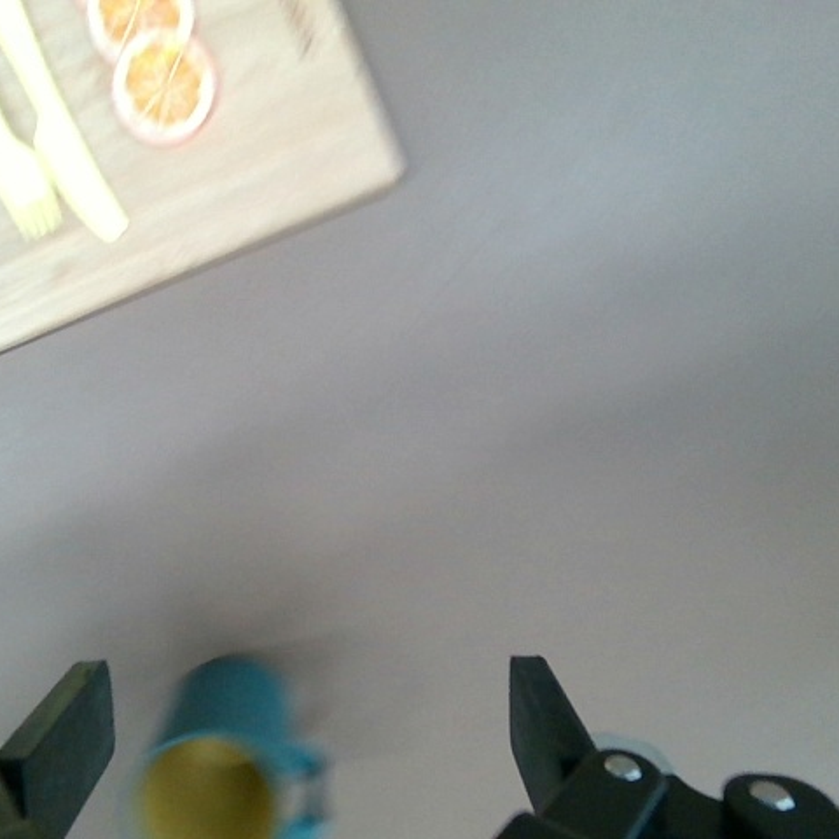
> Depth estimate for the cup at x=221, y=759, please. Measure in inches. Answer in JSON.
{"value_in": 15.2}
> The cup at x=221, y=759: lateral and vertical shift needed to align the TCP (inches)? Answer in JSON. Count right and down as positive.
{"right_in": -2.5, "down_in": 6.2}
